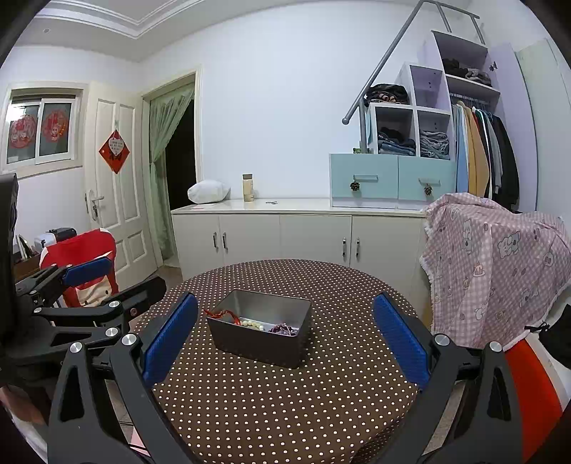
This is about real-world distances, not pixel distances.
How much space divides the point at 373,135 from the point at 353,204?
0.40 meters

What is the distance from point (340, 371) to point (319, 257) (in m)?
0.90

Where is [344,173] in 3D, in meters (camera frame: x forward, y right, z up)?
(1.096, 0.308, 0.308)

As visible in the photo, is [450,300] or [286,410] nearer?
[286,410]

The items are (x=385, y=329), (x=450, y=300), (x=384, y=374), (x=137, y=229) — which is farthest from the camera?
(x=137, y=229)

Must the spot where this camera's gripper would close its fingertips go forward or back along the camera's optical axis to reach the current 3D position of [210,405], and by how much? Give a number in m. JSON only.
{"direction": "forward", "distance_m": 0.074}

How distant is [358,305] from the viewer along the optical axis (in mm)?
414

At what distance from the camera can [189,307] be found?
98mm

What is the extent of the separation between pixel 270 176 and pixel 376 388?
59.55 inches

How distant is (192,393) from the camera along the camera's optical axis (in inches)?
8.64

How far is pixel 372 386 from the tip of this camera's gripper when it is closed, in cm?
22.5

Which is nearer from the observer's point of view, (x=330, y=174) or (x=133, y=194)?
(x=330, y=174)

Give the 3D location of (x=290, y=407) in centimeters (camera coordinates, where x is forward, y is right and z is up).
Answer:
(20.8, 0.6, -21.3)

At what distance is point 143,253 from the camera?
6.486 ft

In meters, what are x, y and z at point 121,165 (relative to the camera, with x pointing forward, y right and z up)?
(1.576, -1.535, 0.627)

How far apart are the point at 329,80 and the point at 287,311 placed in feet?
5.07

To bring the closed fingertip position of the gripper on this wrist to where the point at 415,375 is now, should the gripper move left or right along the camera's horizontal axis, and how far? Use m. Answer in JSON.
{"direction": "right", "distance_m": 0.049}

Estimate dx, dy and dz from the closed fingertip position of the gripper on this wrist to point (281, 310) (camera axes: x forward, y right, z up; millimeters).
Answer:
(228, -7, -95)

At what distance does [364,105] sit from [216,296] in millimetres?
1196

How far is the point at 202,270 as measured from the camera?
1392 millimetres

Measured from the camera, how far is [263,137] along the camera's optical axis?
59.69 inches

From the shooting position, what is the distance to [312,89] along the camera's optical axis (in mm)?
1319

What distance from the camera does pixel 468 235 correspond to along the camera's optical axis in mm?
638

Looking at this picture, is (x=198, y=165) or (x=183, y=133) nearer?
(x=198, y=165)

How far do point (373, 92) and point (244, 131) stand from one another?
0.98 m

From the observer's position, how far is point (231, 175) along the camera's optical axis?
5.463ft

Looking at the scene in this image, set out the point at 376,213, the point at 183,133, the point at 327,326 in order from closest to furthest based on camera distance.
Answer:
the point at 327,326
the point at 376,213
the point at 183,133
